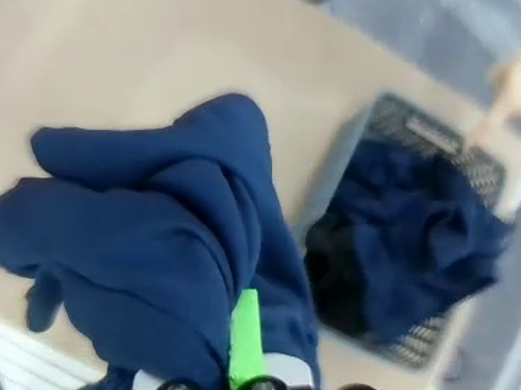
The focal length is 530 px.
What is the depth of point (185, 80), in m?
0.701
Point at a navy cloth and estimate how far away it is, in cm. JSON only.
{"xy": [405, 243], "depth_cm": 57.1}
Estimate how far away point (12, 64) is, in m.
0.662
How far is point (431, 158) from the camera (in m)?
0.647
